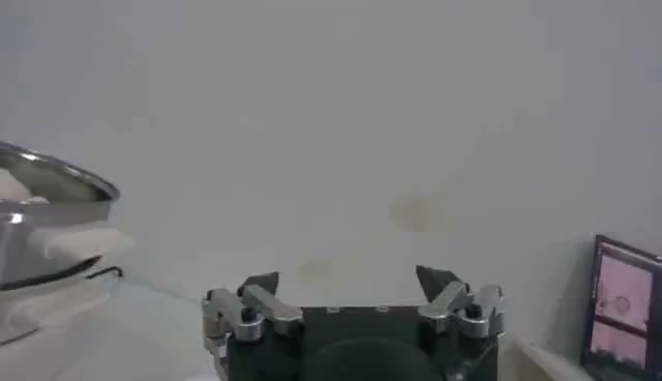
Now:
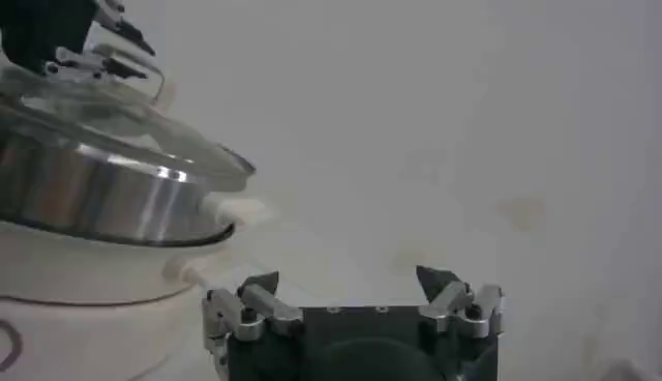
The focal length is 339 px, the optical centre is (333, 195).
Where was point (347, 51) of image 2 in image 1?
[238, 69]
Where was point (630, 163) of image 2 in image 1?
[503, 161]
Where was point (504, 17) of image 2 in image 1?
[382, 33]
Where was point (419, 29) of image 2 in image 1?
[306, 46]
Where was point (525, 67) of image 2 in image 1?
[406, 79]
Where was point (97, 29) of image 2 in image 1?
out of view
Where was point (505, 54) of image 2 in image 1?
[386, 67]
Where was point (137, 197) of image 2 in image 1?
out of view
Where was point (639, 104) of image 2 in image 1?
[504, 108]
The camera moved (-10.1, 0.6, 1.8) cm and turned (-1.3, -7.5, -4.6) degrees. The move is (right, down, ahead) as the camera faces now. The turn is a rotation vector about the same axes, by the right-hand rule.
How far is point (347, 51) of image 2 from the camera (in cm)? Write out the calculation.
Same point in image 1: (238, 69)
Lens distortion: small
Without the rotation = (238, 69) rotated by (1.3, 7.5, 4.6) degrees = (294, 58)
Shift in x = 294 - 347 = -53 px
Pixels from centre = 294 - 333 = -39 px
Depth = (focal length · move right - pixels from centre · move ahead) / shift = (339 · (-10.1) - (-39) · 1.8) / (-53) = (-3423.9 - (-70.2)) / (-53) = -3353.7 / (-53) = 63.3 cm
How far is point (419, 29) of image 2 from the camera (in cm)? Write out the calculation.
Same point in image 1: (306, 46)
Lens distortion: small
Without the rotation = (306, 46) rotated by (1.3, 7.5, 4.6) degrees = (363, 37)
Shift in x = 363 - 419 = -56 px
Pixels from centre = 363 - 333 = 30 px
Depth = (focal length · move right - pixels from centre · move ahead) / shift = (339 · (-10.1) - 30 · 1.8) / (-56) = (-3423.9 - 54) / (-56) = -3477.9 / (-56) = 62.1 cm
